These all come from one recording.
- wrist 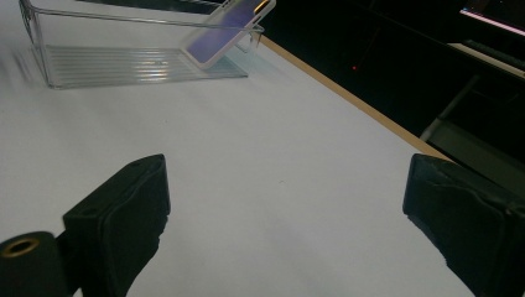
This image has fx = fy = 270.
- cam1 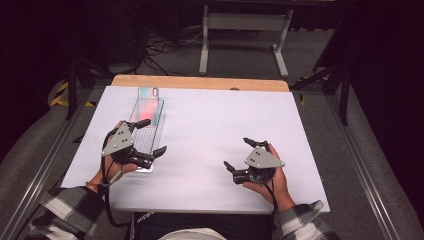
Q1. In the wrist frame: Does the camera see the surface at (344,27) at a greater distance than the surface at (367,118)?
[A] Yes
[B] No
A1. A

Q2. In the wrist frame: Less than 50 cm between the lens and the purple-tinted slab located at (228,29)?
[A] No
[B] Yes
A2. B

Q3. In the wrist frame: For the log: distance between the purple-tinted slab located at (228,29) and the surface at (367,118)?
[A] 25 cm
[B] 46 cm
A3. A

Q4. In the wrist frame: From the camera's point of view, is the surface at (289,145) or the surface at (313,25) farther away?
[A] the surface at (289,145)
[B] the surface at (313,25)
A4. B

